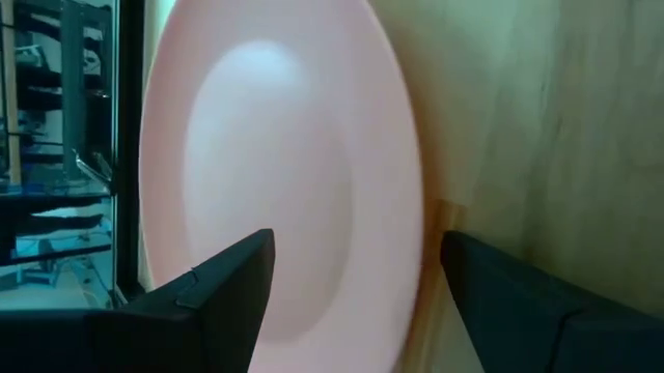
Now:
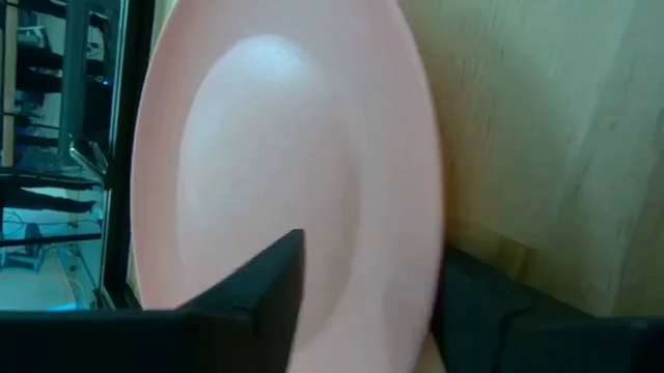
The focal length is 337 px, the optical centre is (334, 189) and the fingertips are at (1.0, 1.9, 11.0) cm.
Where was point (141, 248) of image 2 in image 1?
[155, 246]
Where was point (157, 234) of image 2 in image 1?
[167, 232]
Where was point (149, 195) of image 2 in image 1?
[156, 197]
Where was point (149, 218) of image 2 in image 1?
[159, 218]
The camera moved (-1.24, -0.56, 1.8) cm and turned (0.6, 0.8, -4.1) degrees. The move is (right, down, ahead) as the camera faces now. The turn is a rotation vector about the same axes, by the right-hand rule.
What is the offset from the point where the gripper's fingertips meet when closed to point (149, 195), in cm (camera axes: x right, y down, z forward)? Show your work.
Match in image 1: (156, 197)
Lens distortion: small
Without the rotation = (156, 197) rotated by (-0.6, -0.8, 4.1) degrees = (150, 188)
Disparity in y = 188 - 195 = -7 px, too small to triangulate
Depth ~ 22.6 cm
Right of the camera = (x - centre x) * depth / focal length = (149 - 334) * 22.6 / 337 = -12.4 cm
Down from the camera = (y - centre y) * depth / focal length = (195 - 189) * 22.6 / 337 = 0.4 cm
From the fingertips = (right, down, depth) - fingertips = (-12.4, 0.4, 22.6) - (1.0, 1.9, 11.0) = (-13.4, -1.5, 11.6) cm
Between the fingers? no
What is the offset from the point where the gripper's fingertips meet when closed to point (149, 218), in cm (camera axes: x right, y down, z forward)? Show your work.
Match in image 1: (159, 218)
Lens distortion: small
Without the rotation = (159, 218) rotated by (-0.6, -0.8, 4.1) degrees = (151, 209)
Disparity in y = 209 - 218 = -9 px, too small to triangulate
Depth ~ 22.4 cm
Right of the camera = (x - centre x) * depth / focal length = (149 - 334) * 22.4 / 337 = -12.3 cm
Down from the camera = (y - centre y) * depth / focal length = (218 - 189) * 22.4 / 337 = 1.9 cm
From the fingertips = (right, down, depth) - fingertips = (-12.3, 1.9, 22.4) - (1.0, 1.9, 11.0) = (-13.3, 0.0, 11.4) cm
Between the fingers? no
